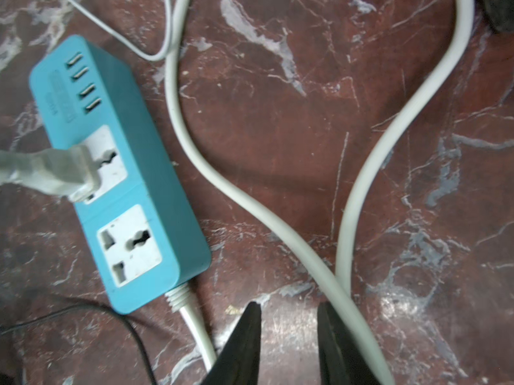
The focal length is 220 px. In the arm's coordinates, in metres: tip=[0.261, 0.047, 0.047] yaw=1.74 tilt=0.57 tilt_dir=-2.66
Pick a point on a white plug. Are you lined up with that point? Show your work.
White plug: pixel (52, 173)
Spot straight below the gripper: (301, 283)
Offset right in the picture ≈ -0.121 m
Offset up in the picture ≈ 0.057 m
Picture right, in the arm's axes = (cos(yaw), sin(yaw)) = (cos(1.74), sin(1.74)) = (-0.168, 0.986)
Picture up, in the arm's axes = (-sin(yaw), cos(yaw)) = (-0.986, -0.168)
Move = offset right × picture right + offset up × picture up = -0.121 × (-0.168, 0.986) + 0.057 × (-0.986, -0.168) = (-0.036, -0.129) m
New position = tip + move = (0.261, 0.047) + (-0.036, -0.129) = (0.225, -0.082) m
Distance to move = √((-0.036)² + (-0.129)²) = 0.134 m
Lined up (within 0.02 m)? 0.134 ≥ 0.02, so no
